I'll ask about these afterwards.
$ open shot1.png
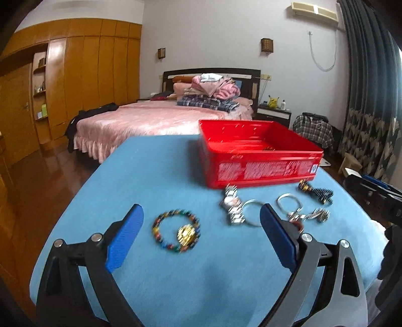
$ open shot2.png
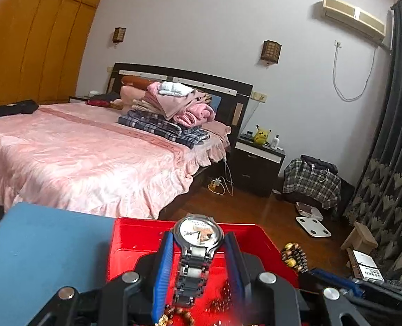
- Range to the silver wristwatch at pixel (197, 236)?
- Around 12 cm.
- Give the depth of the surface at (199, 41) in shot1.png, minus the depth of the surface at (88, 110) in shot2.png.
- 45 cm.
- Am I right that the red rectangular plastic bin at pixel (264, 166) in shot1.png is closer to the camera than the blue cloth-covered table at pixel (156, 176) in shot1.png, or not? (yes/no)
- Yes.
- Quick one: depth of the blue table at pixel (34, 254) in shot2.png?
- Around 23 cm.
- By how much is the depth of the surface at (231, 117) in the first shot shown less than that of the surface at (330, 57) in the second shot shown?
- 37 cm.
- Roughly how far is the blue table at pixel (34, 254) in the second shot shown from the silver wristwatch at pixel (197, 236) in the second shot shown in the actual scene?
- Around 29 cm.
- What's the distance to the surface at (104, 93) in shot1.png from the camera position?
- Around 247 cm.
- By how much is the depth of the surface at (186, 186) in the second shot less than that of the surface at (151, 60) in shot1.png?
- 152 cm.
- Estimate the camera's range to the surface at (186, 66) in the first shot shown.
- Around 249 cm.
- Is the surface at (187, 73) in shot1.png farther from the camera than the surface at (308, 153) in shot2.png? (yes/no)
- Yes.
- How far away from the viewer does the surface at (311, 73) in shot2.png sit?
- Around 196 cm.
